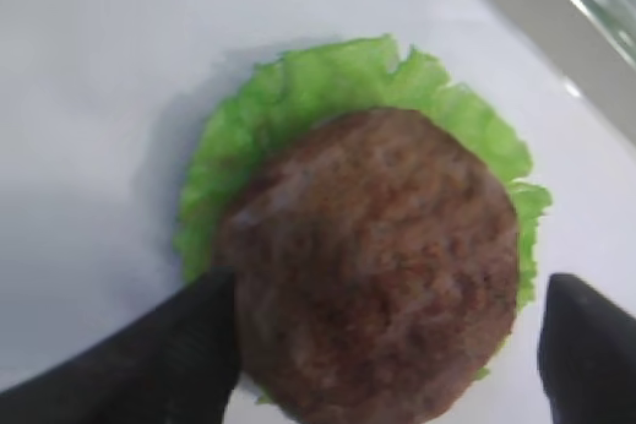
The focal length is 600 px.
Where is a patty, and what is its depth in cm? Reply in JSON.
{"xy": [368, 240], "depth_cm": 15.9}
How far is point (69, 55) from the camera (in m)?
0.17
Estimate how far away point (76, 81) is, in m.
0.17
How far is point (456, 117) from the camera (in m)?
0.20
